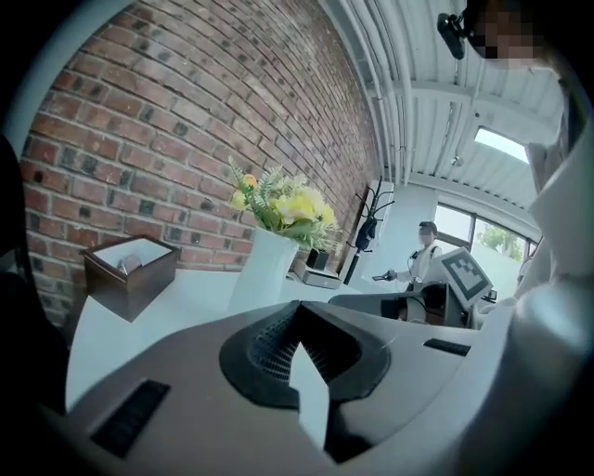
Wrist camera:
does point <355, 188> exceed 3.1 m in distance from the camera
No.

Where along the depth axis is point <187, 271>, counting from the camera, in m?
Around 0.394 m.

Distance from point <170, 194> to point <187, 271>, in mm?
Around 253 mm.

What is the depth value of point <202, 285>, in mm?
Around 368 mm.

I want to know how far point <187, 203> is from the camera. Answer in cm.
Around 36.2 cm.

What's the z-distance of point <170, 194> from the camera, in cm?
Around 31.4 cm.

